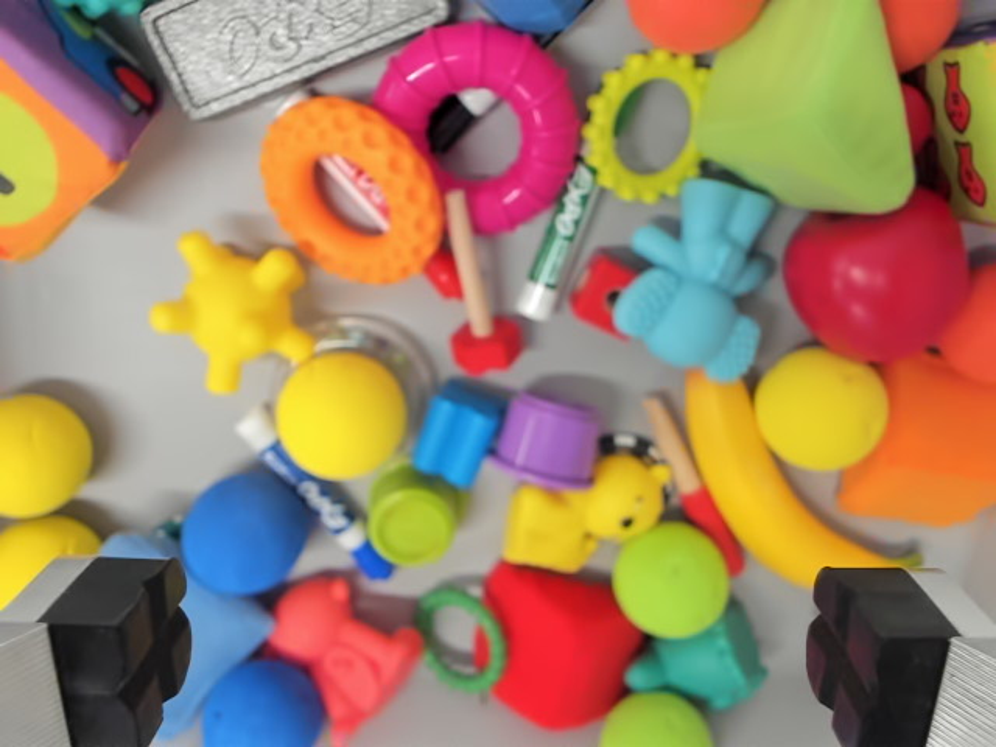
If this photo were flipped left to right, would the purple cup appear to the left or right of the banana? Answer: Right.
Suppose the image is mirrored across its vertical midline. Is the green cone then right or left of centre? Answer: Left.
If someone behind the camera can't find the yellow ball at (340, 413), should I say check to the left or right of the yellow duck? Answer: Left.
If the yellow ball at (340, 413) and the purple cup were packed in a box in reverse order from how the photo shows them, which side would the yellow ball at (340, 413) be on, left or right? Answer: Right.
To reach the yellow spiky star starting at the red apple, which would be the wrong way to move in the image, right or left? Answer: Right.
